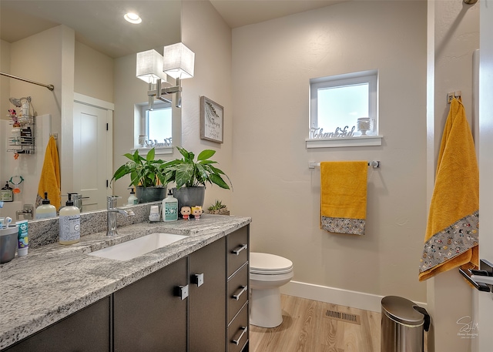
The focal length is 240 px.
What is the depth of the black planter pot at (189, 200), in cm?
159.7
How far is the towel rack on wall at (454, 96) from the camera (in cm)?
138.3
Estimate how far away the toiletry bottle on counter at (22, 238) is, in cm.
82.0
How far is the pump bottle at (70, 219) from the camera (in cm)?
96.5
